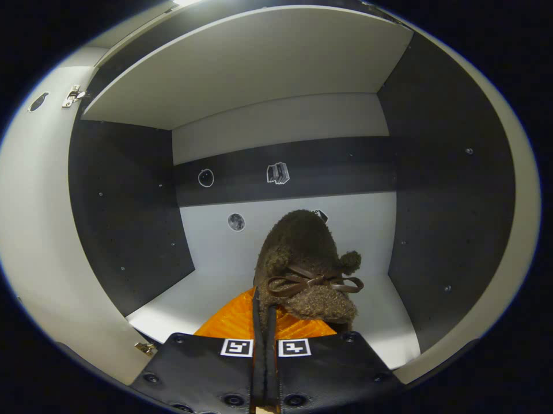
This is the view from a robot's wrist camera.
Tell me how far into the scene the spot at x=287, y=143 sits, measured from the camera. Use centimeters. The camera is 33.5 cm from the spot at x=287, y=143.
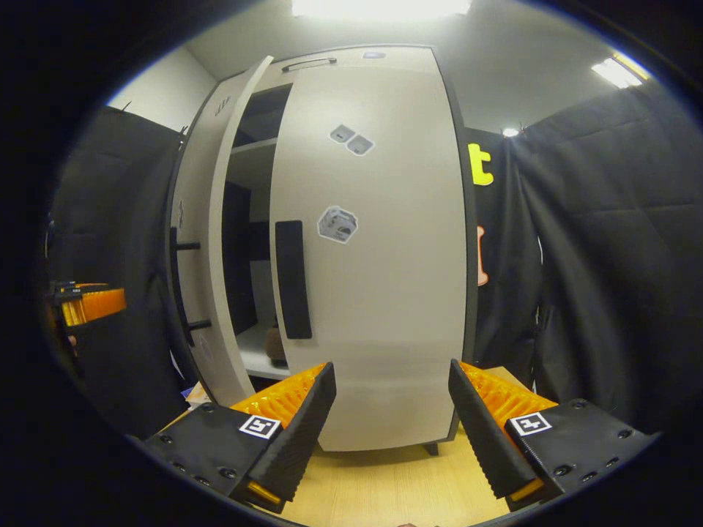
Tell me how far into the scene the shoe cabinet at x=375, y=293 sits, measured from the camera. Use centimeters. The camera is 26.1 cm from the shoe cabinet at x=375, y=293.
